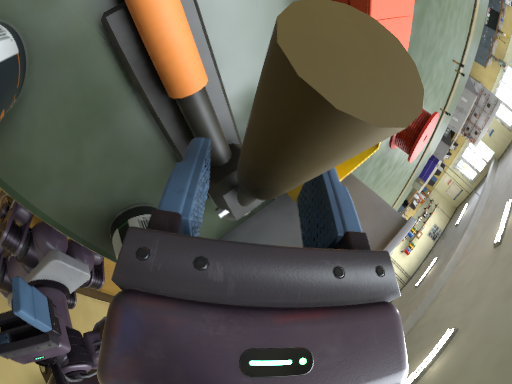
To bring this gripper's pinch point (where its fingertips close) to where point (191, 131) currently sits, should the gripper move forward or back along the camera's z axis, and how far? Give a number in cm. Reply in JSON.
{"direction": "forward", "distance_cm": 4.0}

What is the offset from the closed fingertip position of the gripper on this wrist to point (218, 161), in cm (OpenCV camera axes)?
(-3.2, -1.3, 4.7)

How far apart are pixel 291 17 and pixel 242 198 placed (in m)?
0.138

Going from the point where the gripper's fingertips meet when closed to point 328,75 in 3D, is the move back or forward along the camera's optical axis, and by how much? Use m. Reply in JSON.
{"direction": "back", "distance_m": 0.107}

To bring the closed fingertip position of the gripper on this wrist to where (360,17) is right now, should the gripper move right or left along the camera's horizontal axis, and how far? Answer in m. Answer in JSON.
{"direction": "right", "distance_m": 0.016}

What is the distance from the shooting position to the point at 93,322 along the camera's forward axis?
47.59 inches

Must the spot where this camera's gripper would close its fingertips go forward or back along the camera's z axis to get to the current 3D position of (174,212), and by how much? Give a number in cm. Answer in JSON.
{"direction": "back", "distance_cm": 5.4}

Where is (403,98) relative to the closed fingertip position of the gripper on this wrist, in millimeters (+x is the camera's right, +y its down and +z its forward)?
(20, -2, -105)

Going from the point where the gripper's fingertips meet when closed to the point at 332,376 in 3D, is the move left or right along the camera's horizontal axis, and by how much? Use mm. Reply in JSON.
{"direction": "right", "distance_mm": 18}

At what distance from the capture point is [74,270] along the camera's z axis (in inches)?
21.16

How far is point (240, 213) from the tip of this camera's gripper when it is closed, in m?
0.083

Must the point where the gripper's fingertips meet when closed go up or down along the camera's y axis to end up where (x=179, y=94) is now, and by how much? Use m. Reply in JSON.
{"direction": "up", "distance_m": 0.047}

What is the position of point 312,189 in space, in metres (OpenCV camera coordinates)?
(0.031, -0.001, 0.121)

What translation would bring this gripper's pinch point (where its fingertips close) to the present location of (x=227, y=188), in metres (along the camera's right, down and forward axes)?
(-0.024, 0.009, 0.044)

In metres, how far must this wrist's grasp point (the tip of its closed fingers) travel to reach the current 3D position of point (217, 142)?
0.052

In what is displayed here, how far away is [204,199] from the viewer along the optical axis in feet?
0.389

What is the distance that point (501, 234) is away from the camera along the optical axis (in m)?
2.154

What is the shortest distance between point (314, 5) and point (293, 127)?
21 millimetres

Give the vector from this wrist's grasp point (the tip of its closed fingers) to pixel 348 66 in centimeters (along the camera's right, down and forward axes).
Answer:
(1.1, -0.5, -10.6)
